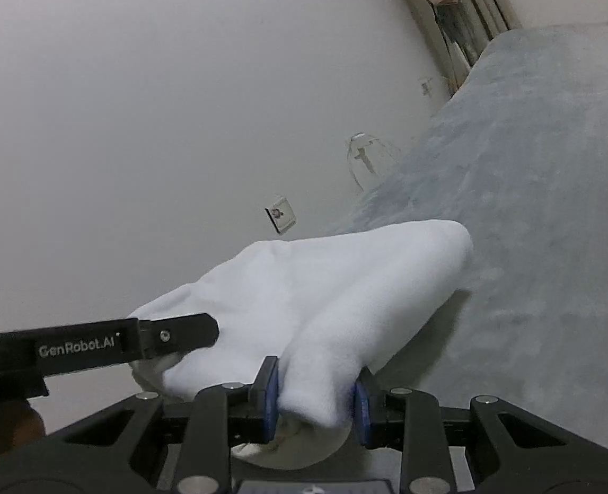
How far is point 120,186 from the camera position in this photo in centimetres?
89.6

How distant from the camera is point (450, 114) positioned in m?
0.661

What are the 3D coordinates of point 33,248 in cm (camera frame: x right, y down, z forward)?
(-61.1, -0.9, 73.2)

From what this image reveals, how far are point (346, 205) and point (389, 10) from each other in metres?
1.341

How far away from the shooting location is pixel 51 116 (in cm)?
76.6

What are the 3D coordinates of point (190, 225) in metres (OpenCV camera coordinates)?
(-0.307, -0.061, 1.031)

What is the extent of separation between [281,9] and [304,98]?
1.327 feet

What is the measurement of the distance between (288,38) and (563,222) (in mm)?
1353

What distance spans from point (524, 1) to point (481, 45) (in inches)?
17.82

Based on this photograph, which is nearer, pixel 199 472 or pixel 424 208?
pixel 199 472

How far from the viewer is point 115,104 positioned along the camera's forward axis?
2.919ft

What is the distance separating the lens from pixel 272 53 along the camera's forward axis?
4.228 feet

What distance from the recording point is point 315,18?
1.473 m

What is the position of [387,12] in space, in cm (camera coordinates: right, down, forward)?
(45.9, -134.6, 191.0)

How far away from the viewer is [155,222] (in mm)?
958

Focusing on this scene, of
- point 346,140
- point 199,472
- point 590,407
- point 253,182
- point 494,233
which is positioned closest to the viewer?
point 199,472

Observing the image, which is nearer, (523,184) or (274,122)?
(523,184)

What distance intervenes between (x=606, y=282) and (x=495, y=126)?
37.5 cm

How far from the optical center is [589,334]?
0.592ft

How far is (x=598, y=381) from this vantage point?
0.505ft

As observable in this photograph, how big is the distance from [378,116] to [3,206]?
1.519 meters

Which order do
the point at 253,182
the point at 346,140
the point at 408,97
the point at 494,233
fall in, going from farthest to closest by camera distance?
1. the point at 408,97
2. the point at 346,140
3. the point at 253,182
4. the point at 494,233

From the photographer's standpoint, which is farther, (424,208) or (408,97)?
(408,97)
